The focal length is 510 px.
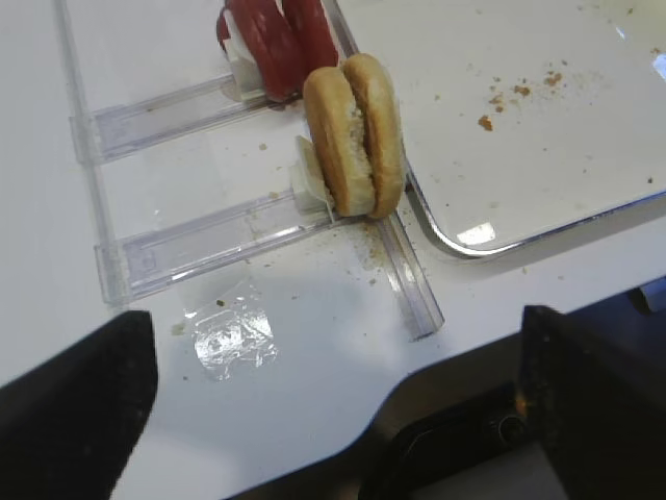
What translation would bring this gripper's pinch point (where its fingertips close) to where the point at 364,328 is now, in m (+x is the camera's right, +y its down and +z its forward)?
(0.017, 0.033, 0.181)

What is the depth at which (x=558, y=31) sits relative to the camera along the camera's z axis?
1.232ft

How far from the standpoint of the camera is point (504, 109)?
352mm

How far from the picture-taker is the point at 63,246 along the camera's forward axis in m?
0.327

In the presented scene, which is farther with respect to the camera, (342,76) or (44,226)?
(44,226)

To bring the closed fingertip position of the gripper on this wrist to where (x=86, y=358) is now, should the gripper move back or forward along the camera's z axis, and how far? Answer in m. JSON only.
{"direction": "back", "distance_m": 0.029}

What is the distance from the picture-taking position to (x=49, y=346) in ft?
0.997

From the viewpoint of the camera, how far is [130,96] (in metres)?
0.368

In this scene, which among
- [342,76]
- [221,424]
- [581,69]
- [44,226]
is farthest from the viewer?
[581,69]

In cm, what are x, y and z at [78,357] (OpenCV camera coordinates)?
(-4.6, 2.4, 9.2)

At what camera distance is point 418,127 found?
349mm

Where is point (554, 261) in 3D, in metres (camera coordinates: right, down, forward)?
(0.134, 0.022, 0.314)

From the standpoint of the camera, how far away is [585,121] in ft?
1.138

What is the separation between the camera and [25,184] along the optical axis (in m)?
0.345

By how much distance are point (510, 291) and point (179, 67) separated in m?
0.278

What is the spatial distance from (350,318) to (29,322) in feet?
0.633

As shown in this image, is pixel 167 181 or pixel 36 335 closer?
pixel 36 335

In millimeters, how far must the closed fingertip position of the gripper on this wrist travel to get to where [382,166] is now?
146

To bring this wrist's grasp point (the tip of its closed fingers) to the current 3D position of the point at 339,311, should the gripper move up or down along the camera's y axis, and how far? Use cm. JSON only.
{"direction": "down", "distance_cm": 2.4}

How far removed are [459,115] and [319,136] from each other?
0.121 metres

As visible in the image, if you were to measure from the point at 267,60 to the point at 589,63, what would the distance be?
8.96 inches

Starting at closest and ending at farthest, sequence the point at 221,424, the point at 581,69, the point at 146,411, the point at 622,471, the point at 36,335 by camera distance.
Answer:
1. the point at 622,471
2. the point at 146,411
3. the point at 221,424
4. the point at 36,335
5. the point at 581,69

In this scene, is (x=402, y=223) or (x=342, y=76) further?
(x=402, y=223)

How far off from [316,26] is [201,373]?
8.63 inches

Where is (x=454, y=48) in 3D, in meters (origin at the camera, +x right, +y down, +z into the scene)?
(0.087, -0.129, 0.373)

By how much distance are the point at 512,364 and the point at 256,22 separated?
10.20 inches

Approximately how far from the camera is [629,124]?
34.5 centimetres
